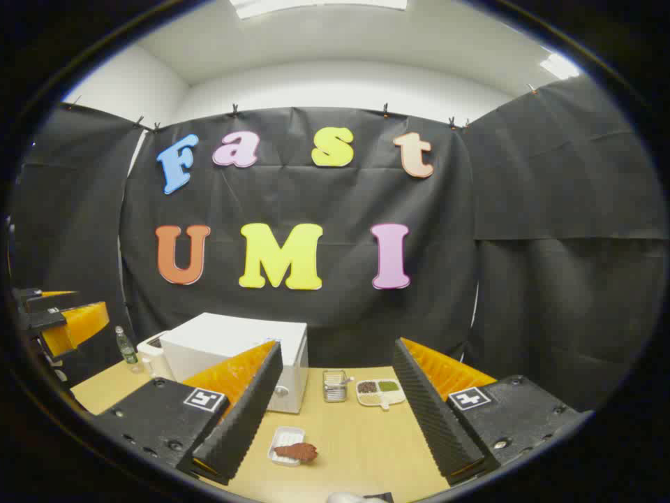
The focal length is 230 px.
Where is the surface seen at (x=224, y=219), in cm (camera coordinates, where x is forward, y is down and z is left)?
(91.9, -16.6, 49.9)

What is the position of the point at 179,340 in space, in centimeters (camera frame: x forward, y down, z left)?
(47.6, 28.4, 44.1)

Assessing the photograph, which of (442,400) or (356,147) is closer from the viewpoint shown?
(442,400)

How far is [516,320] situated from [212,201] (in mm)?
1444

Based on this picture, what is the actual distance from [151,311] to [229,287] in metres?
0.536

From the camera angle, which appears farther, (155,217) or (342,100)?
(342,100)

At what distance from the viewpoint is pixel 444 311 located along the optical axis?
921mm

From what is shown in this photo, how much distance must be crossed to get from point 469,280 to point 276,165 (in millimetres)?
1099

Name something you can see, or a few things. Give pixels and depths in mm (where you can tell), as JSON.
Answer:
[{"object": "food", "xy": [299, 452]}, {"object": "closed microwave oven", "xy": [234, 349], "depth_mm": 489}]

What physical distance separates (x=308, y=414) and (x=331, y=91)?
1.688 m

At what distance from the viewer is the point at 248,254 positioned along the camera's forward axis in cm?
93.3

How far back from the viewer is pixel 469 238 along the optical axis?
0.948m

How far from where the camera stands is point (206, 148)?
0.897 metres

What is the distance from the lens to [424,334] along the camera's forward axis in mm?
917

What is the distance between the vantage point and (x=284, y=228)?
958 millimetres

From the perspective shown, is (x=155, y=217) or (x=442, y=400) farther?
(x=155, y=217)

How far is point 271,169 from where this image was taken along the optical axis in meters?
0.953

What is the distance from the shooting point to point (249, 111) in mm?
926
